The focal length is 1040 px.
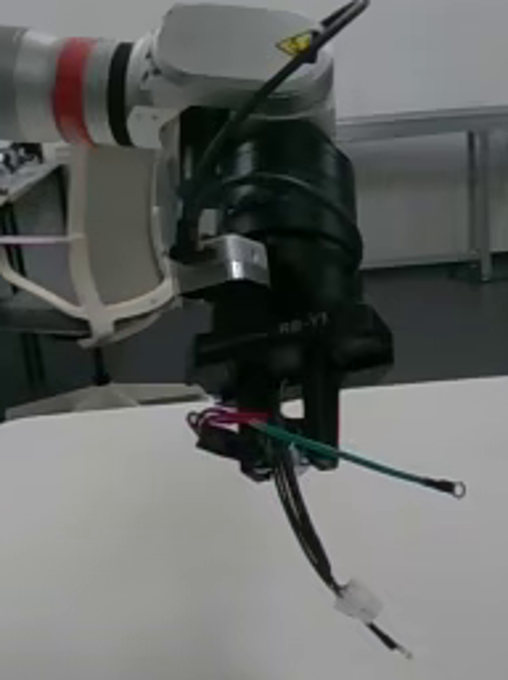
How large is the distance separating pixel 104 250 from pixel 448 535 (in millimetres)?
2443

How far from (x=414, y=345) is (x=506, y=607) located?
3.54 metres

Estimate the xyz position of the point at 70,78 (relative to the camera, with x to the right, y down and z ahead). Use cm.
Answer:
(-11.0, -15.6, 67.4)

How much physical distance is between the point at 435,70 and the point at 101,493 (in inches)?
163.48

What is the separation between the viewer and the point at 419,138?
4.99m

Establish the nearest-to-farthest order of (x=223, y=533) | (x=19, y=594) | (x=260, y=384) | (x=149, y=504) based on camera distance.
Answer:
(x=260, y=384) < (x=19, y=594) < (x=223, y=533) < (x=149, y=504)

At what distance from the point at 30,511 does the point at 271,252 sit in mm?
525

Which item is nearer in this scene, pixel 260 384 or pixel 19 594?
pixel 260 384

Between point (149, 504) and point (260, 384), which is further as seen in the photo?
point (149, 504)

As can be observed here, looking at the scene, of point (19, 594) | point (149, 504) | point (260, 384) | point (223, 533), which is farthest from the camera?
point (149, 504)

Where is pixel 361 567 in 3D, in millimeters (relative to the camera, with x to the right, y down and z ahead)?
(86, 184, 823)

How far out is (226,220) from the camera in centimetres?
60.0

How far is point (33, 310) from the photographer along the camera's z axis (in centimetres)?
331.2

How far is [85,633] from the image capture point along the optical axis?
30.12 inches

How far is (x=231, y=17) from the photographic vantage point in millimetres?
667

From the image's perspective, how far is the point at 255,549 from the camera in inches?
34.52

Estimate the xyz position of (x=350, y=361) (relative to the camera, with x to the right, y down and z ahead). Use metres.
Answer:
(0.054, 0.013, 0.588)

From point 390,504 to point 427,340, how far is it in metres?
3.37

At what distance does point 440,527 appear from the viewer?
88.2cm

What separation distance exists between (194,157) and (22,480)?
1.832 feet

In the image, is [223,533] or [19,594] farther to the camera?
[223,533]

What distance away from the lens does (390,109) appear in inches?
192.41

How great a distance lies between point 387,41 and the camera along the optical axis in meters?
4.82
